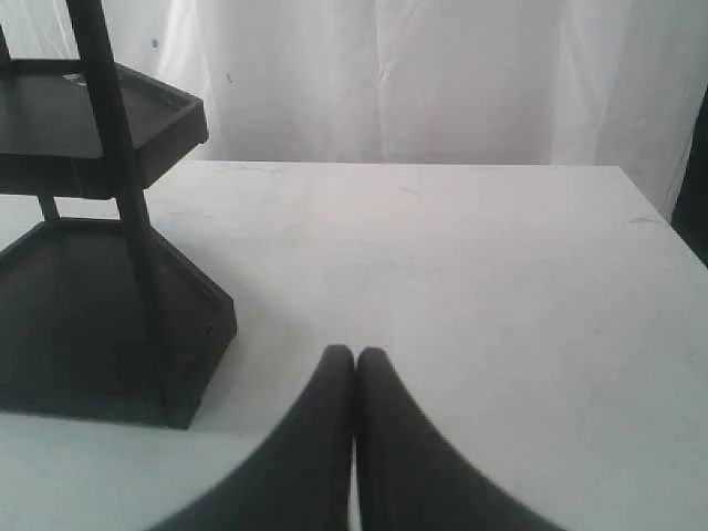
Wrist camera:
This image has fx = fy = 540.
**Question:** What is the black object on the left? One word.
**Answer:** Shelf

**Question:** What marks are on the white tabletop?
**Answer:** Faint grey smudges

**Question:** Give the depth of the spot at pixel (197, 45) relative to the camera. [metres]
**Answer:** 0.682 m

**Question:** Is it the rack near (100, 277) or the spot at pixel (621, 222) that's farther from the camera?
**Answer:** the spot at pixel (621, 222)

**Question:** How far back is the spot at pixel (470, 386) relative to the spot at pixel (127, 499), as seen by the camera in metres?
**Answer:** 0.061 m

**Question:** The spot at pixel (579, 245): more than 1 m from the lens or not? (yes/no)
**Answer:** no

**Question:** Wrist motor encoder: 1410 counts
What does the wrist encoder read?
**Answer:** The wrist motor encoder reads 1410 counts.

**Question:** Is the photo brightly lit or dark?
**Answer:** The photo is brightly lit, with soft, even light.

